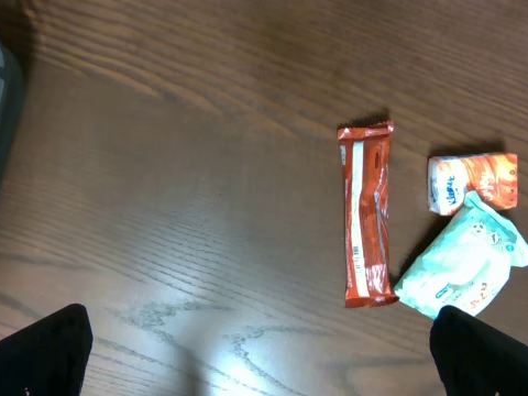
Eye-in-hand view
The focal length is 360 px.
fingertips → the teal packet seen at <457, 276> (centimetres)	30
the small orange packet seen at <483, 174> range from camera (centimetres)	33
the brown-orange snack bar seen at <365, 142> distance from fingertips (centimetres)	28
the small orange packet seen at <483, 174> L/R	right
